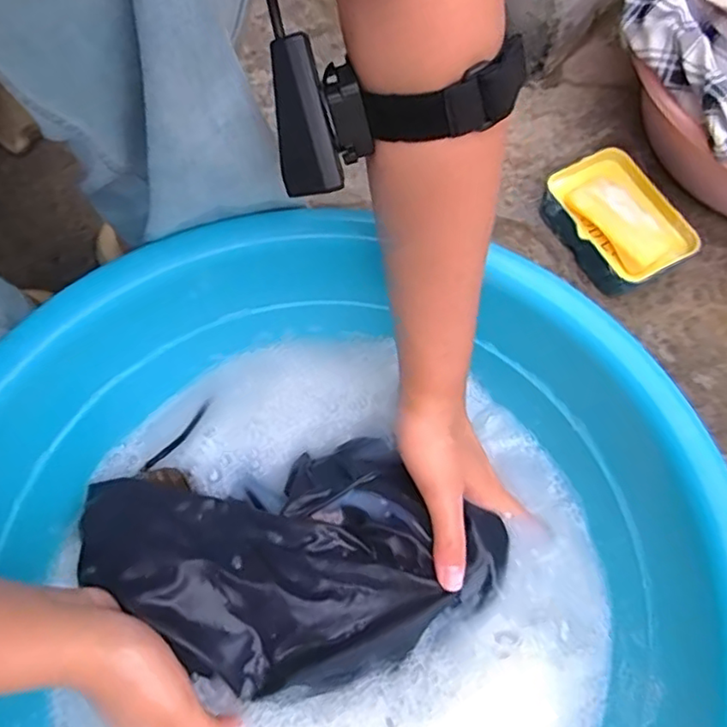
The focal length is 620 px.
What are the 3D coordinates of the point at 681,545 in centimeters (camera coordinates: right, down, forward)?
(17.7, 10.2, 34.6)

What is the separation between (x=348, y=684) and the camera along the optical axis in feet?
1.208

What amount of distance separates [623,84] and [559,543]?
1.766ft

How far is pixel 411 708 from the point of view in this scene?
35.5 centimetres

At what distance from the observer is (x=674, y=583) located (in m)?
0.347

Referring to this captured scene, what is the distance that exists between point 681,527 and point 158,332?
1.137ft

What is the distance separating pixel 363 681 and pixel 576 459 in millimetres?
196

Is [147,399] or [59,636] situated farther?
[147,399]

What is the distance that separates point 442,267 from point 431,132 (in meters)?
0.068

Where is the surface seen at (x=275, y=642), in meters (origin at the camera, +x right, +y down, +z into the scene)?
(-0.054, 0.171, 0.381)

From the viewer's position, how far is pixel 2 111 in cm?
58.7

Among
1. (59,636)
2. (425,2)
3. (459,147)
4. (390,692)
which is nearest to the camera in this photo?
(425,2)

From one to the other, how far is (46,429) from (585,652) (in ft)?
1.192

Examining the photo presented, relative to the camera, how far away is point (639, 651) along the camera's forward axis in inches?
14.09

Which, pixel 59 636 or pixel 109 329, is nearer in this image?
pixel 59 636

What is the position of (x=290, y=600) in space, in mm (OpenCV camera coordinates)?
(-44, 142, 373)

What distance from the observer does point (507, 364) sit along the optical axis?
1.438 ft

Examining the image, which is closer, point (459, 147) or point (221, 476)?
point (459, 147)

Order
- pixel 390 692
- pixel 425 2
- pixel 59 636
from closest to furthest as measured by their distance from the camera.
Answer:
pixel 425 2 → pixel 59 636 → pixel 390 692

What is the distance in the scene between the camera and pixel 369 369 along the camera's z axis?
1.514 ft

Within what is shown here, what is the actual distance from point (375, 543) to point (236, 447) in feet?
0.413

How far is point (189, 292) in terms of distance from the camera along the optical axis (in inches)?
16.65

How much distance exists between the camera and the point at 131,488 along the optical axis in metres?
0.431
